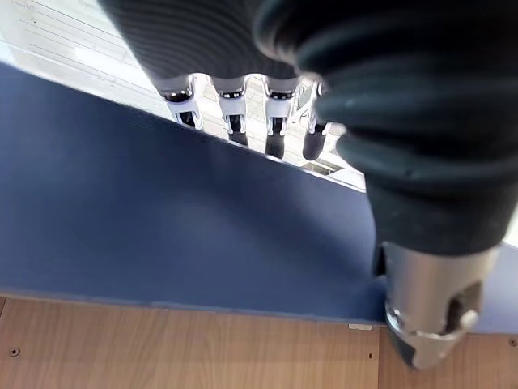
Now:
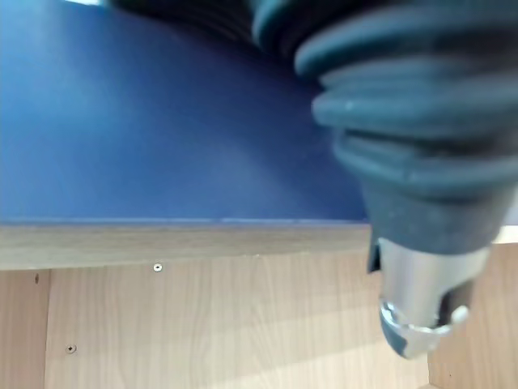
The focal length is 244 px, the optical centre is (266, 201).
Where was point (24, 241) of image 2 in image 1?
out of view
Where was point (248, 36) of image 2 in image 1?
on the gripper
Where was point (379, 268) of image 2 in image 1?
on the gripper
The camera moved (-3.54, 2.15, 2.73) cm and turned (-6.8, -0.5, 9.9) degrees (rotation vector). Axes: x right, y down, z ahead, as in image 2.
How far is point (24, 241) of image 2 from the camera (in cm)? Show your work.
In image 1: out of view, so can't triangulate
Depth by eye ≈ 6.0 cm
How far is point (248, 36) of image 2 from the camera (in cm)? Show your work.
In image 1: it moves with the camera, so can't triangulate
Depth by eye ≈ 8.3 cm
